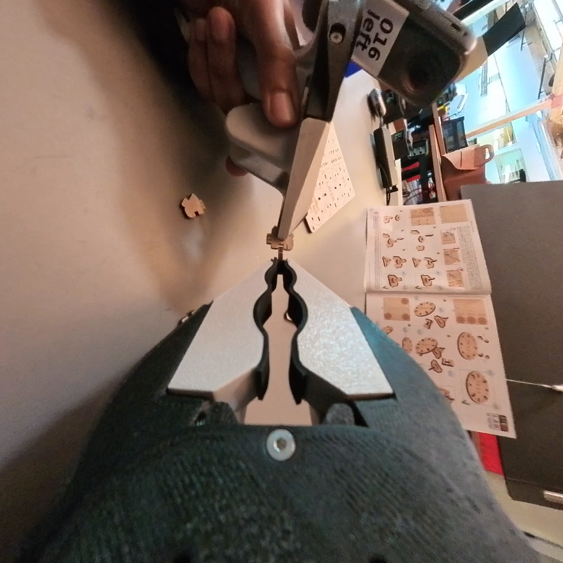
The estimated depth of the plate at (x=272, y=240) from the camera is 14.2 centimetres.
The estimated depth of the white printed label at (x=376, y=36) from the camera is 16.3 centimetres.
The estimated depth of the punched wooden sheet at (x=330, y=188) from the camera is 33.1 centimetres.
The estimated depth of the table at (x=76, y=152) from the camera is 11.5 centimetres.
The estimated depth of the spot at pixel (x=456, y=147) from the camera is 263.9 centimetres.
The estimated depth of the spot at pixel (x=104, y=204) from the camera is 12.1 centimetres.
